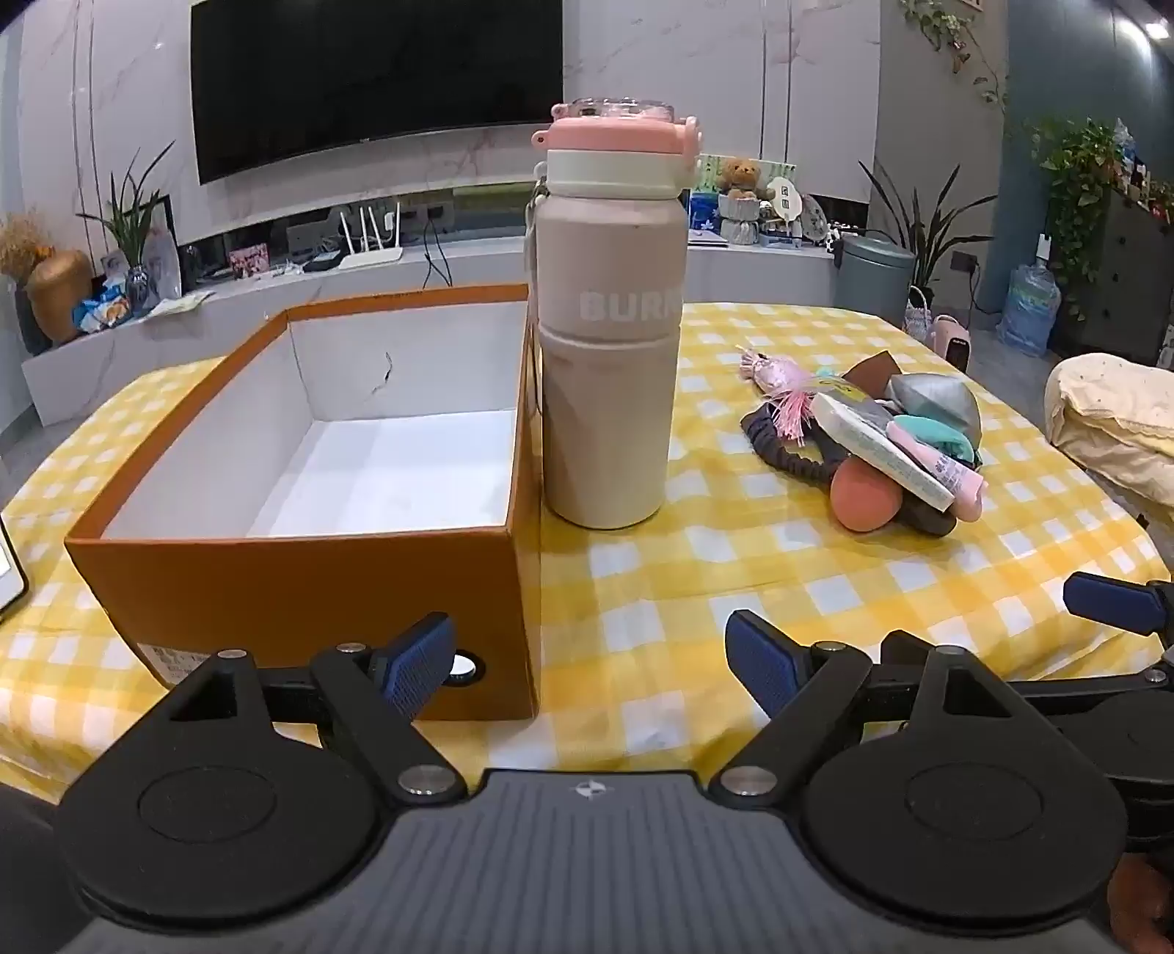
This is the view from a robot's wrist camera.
Q: Can you tell how far the tall beige bottle is from the camera? [cm]
A: 26.0 centimetres
Q: Can you tell how far the open orange box is from the camera? [cm]
A: 34.5 centimetres
Q: Can you tell how far the orange-pink sponge ball is from the camera? [cm]
A: 32.0 centimetres
Q: How wide is the tall beige bottle, for grasping purposes? [cm]
A: 8.1 centimetres
Q: How far off is the tall beige bottle at (610,329) from the orange-pink sponge ball at (865,496)? [cm]
A: 19.6 centimetres
